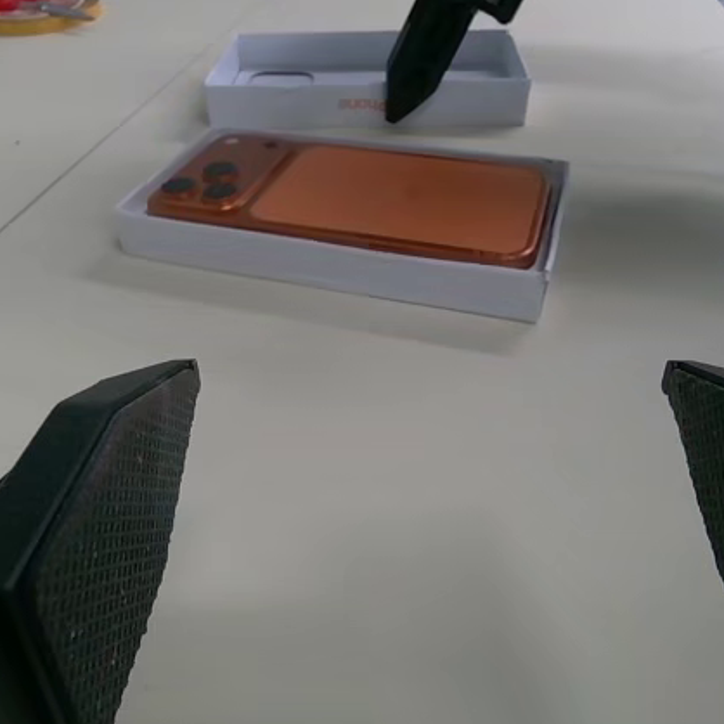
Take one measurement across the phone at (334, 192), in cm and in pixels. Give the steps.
Real span ≈ 15.5 cm
Edge pixels: (174, 174), (547, 217)
Apparent span = √((547 - 174)² + (217 - 174)²) = 375 px
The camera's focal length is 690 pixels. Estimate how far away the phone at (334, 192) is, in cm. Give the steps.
Distance from the camera = focal length · real span / apparent span = 690 · 15.5 / 375 = 28.5 cm
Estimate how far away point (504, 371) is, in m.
0.218
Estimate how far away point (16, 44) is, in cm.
52.2
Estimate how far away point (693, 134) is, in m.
0.362
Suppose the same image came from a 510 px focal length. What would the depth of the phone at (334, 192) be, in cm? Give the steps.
Distance from the camera = focal length · real span / apparent span = 510 · 15.5 / 375 = 21.1 cm
